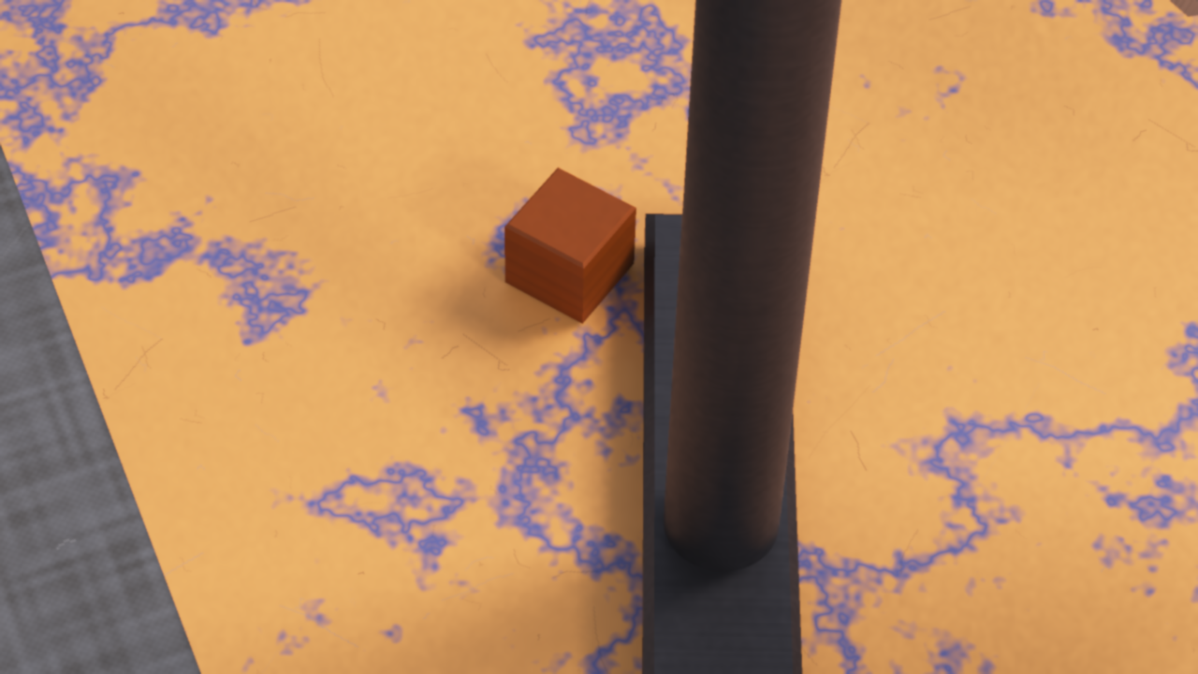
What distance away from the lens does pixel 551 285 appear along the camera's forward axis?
23.36 inches

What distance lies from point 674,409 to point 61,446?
13.6 cm

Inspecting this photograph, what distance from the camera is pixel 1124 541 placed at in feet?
1.86

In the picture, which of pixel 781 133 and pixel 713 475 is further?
pixel 713 475

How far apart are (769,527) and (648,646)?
0.106ft

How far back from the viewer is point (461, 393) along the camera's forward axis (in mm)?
586

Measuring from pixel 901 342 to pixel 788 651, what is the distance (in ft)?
0.29

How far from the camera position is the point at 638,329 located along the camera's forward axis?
0.60 metres

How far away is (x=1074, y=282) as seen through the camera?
607 mm

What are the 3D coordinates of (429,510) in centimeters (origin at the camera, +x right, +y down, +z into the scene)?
(-3.4, 3.5, 56.8)

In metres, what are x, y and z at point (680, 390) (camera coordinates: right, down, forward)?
(0.015, 0.010, 0.510)

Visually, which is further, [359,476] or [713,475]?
[359,476]

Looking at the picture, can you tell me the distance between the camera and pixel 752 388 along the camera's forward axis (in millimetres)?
500

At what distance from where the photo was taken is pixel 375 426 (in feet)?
1.91

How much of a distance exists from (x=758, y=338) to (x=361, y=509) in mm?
114

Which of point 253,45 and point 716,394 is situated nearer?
point 716,394

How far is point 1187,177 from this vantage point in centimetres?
62.5
